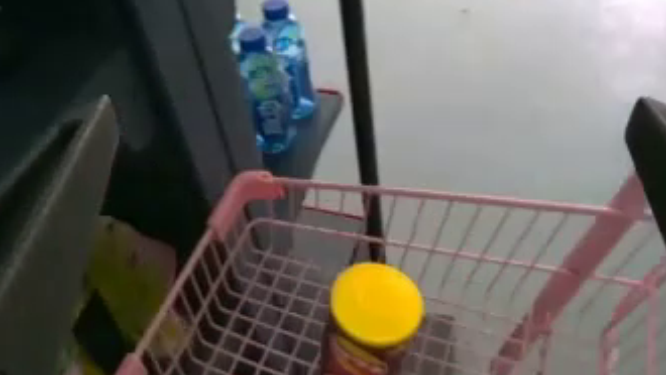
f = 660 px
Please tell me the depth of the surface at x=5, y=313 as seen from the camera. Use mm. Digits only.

79

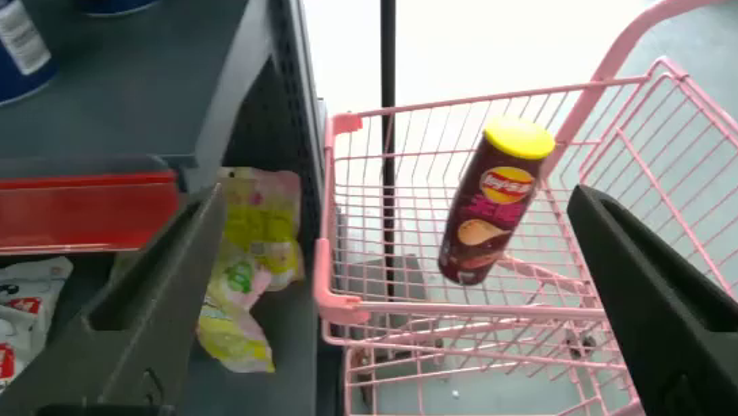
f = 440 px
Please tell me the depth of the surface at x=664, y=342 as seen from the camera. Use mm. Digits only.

82

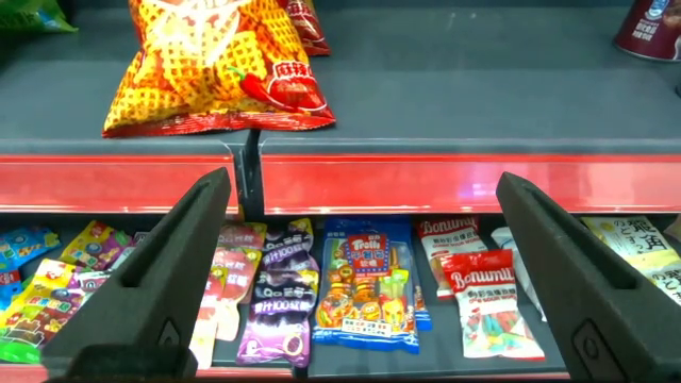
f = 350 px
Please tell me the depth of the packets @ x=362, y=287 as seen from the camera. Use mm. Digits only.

473

